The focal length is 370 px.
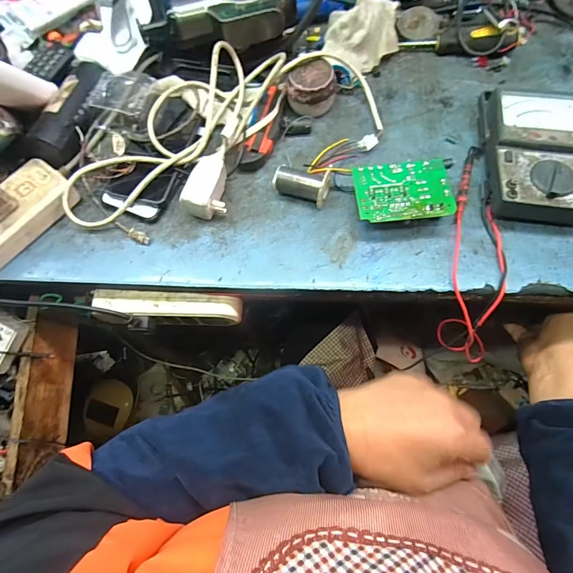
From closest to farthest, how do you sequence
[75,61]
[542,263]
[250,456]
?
[250,456] < [542,263] < [75,61]

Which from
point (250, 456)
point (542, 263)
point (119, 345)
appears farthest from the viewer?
point (119, 345)

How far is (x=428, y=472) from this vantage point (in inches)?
11.33

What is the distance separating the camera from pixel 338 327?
2.157 ft

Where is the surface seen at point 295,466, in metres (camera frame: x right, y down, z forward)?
(0.006, 0.130, 0.266)

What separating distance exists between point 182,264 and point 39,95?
0.917 feet

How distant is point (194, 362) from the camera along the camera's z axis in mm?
1176

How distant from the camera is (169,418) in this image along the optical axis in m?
0.324

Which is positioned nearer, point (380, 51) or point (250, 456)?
point (250, 456)

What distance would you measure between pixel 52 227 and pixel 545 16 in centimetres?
76.0

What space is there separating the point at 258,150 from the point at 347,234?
155mm

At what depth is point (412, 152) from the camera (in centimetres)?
47.3

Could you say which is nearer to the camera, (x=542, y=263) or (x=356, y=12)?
(x=542, y=263)

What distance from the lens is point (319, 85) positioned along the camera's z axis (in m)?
0.462

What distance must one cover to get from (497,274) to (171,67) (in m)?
0.504

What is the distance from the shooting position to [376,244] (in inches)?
16.54

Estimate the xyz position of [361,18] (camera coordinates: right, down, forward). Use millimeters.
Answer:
(99, -354, 489)

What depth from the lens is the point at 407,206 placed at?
15.80 inches

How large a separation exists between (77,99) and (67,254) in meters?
0.201

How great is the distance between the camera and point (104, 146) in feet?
1.569

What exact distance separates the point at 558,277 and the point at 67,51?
67.9cm

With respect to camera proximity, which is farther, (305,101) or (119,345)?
(119,345)

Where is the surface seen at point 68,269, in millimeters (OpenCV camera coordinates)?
(-253, -20, 428)
